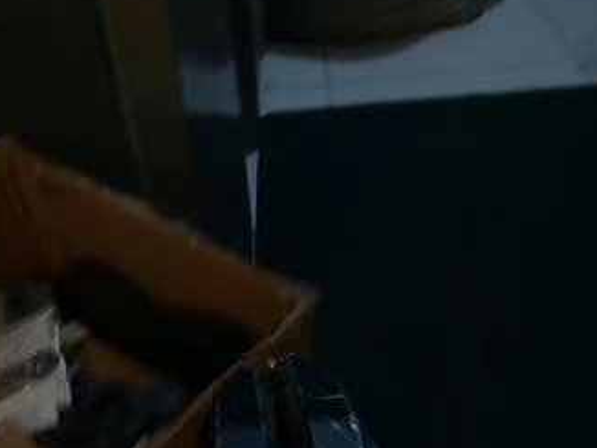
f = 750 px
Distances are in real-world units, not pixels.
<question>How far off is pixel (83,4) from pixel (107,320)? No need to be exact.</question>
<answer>Looks like 26 centimeters.</answer>
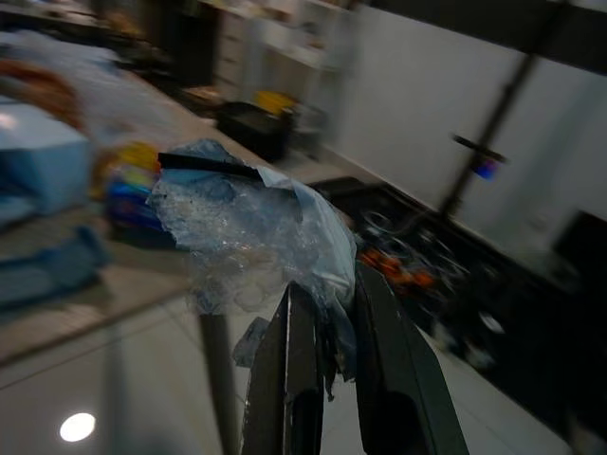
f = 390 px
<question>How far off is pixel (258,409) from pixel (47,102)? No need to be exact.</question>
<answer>Looks like 50 centimeters.</answer>
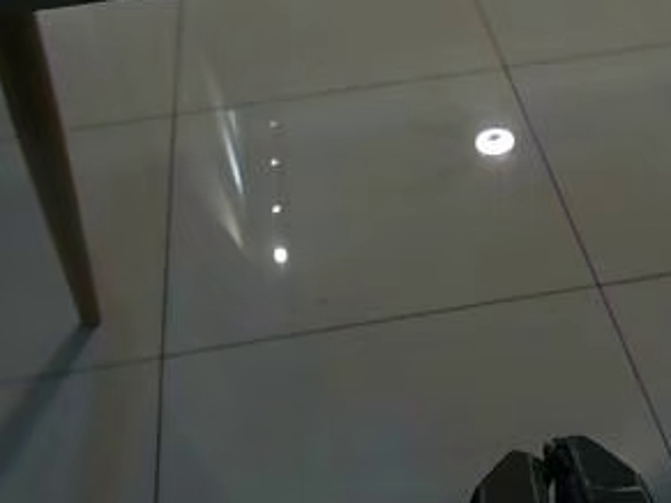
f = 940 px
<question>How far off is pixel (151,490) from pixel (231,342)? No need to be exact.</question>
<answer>Looks like 22 centimeters.</answer>
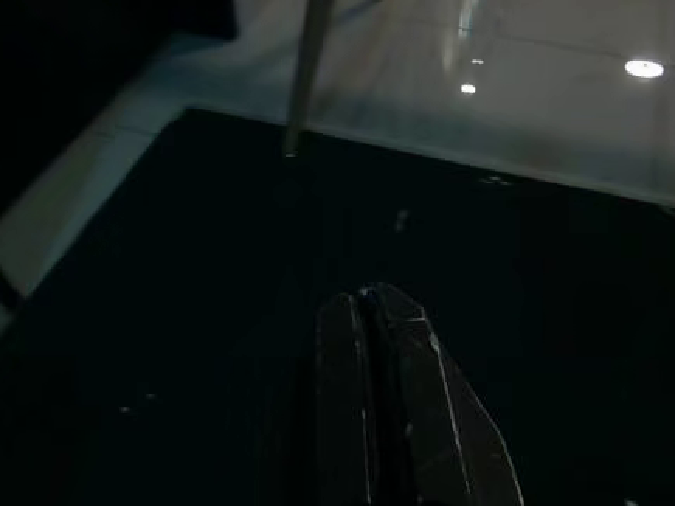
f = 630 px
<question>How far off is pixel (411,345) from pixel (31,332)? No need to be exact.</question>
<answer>Looks like 100 centimeters.</answer>
